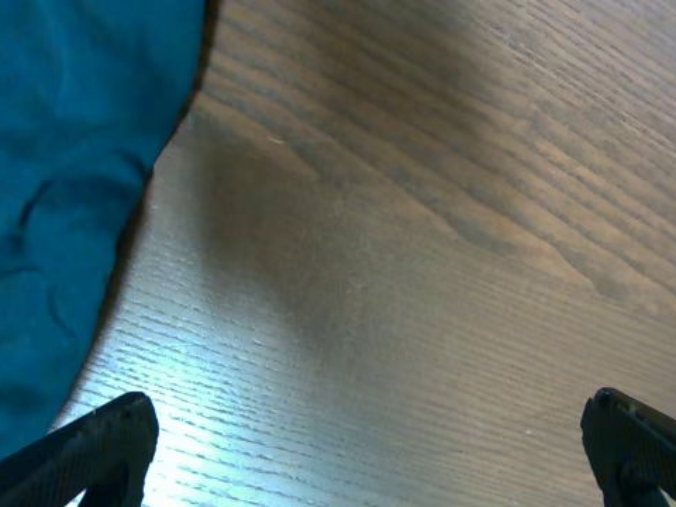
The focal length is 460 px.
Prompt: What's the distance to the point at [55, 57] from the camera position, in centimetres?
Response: 17.1 centimetres

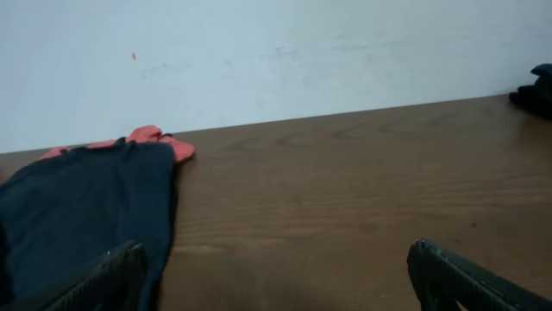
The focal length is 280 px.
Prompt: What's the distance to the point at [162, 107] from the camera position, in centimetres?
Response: 57.4 centimetres

